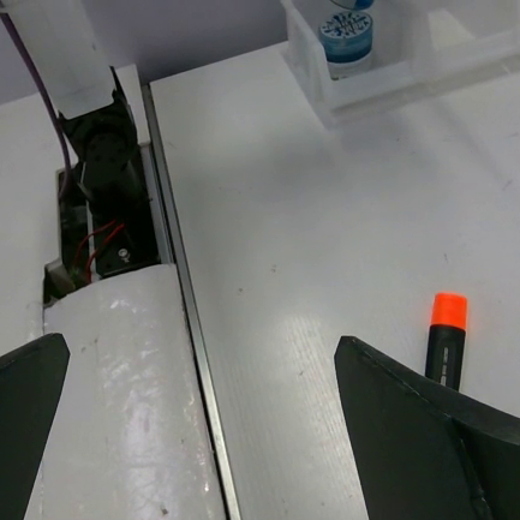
Sideways, where's the marker at 450,306 compared to the fingertips? Measure in cm. Answer: Right 20.0 cm
Tool tip moves 10 cm along its heading. Still short of the marker at 450,306 afterwards? Reply YES or NO. Answer: YES
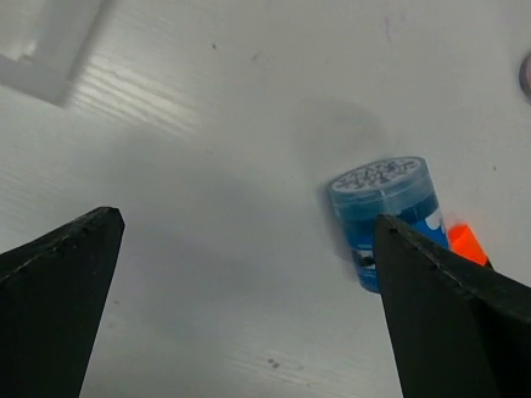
Sideways, where's the small round blue-splashed roll at 393,188 compared to the fingertips? Measure in cm. Answer: Right 8.4 cm
Tool tip moves 5 cm along its heading. Still short of the small round blue-splashed roll at 393,188 afterwards? Reply YES or NO. Answer: YES
